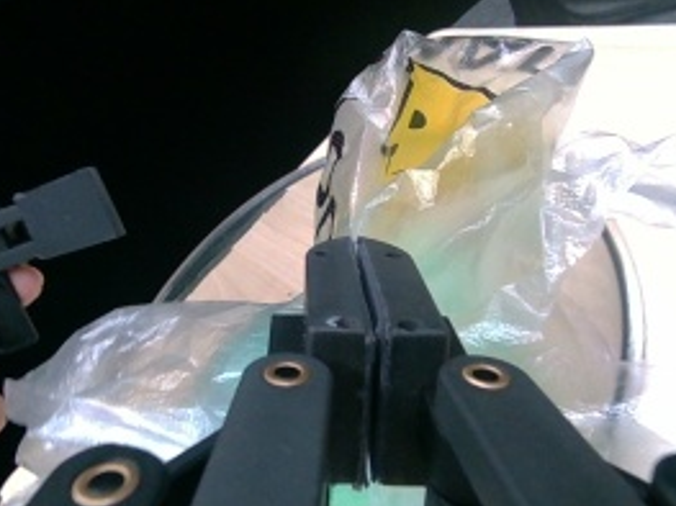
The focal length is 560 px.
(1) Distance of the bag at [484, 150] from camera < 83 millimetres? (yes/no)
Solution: no
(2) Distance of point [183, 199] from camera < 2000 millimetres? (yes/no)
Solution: yes
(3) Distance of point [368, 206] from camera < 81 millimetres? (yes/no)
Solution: no
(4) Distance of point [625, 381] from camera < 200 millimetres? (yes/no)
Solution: no
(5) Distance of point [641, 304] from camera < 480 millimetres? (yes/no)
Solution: yes
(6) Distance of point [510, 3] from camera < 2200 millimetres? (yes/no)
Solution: yes
